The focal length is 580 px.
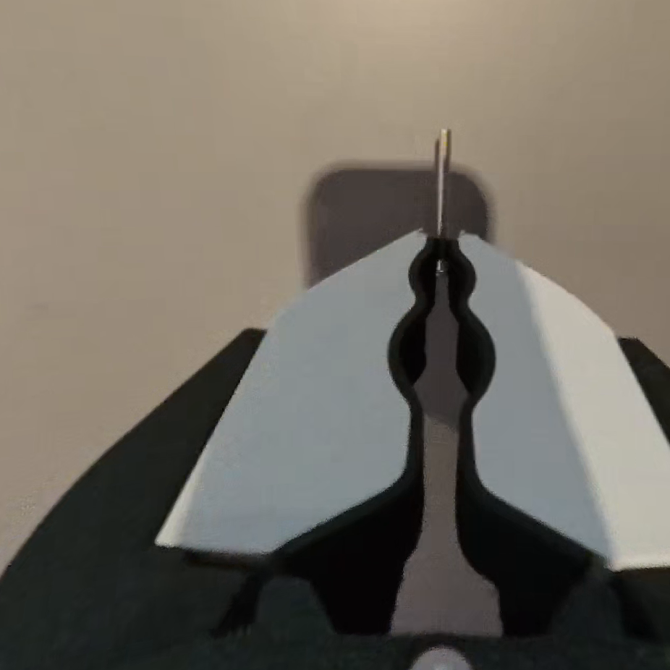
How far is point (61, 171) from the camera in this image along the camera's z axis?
0.507 ft

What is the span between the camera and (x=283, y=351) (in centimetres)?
9.4

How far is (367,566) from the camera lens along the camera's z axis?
0.075 m

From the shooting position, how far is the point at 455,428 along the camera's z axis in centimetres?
17.6

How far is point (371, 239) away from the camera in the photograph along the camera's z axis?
153mm

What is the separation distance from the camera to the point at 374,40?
131 millimetres

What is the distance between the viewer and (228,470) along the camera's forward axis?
0.255ft

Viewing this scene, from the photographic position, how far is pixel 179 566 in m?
0.069
